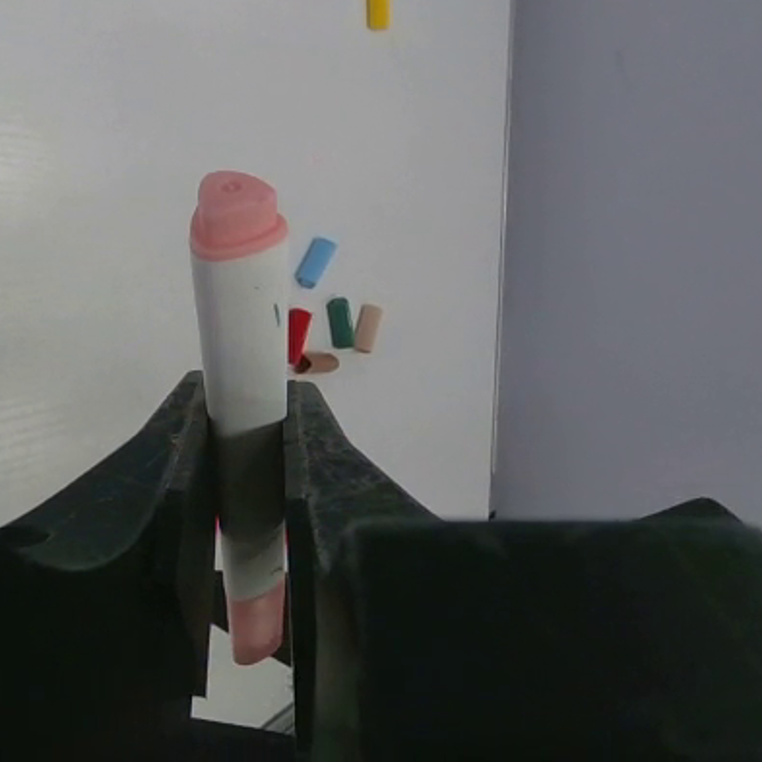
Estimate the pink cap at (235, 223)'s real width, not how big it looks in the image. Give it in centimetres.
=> Approximately 1.2 centimetres.
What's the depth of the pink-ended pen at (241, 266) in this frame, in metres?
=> Approximately 0.108 metres.
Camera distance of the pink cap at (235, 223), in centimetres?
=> Approximately 10.6 centimetres.
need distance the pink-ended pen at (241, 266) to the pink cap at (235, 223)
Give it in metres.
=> Approximately 0.006 metres.
